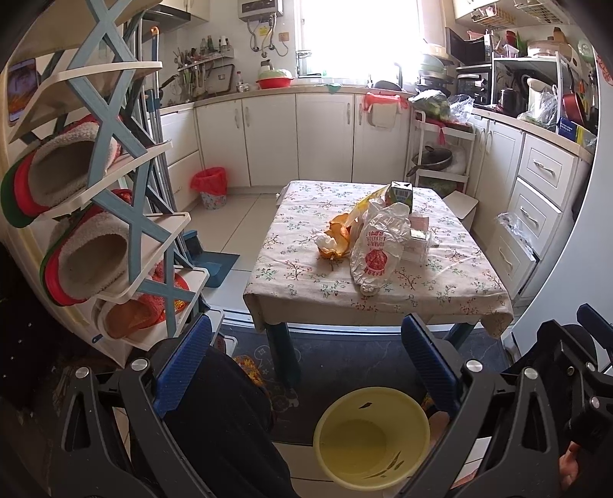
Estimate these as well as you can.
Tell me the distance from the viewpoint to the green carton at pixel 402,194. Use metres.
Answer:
0.429 metres
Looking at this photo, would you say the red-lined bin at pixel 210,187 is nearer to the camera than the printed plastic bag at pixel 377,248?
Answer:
no
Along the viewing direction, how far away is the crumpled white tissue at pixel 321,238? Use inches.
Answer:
16.7 inches
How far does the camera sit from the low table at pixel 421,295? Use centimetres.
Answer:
35.8 centimetres
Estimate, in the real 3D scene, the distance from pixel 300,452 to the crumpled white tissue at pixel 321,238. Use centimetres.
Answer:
57.1 centimetres
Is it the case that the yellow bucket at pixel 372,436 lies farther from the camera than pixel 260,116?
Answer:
no
